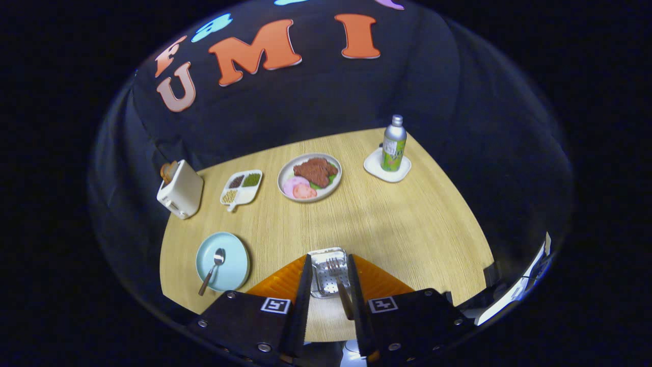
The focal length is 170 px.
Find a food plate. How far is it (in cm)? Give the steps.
Position in the image: (309, 176)
Endpoints: (277, 177), (341, 177)
Apparent size = 341 - 277 = 64 px
Actual size ~ 21.2 cm
Distance = focal length * actual size / apparent size = 170 * 21.2 / 64 = 56.3 cm
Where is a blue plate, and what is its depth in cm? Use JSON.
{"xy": [223, 261], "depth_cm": 35.8}
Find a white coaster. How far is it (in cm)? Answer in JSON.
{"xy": [390, 176], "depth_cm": 48.1}
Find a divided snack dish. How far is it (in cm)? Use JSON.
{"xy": [241, 188], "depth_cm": 55.2}
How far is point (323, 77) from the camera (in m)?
0.506
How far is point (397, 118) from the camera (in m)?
0.348
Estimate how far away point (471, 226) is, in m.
0.320
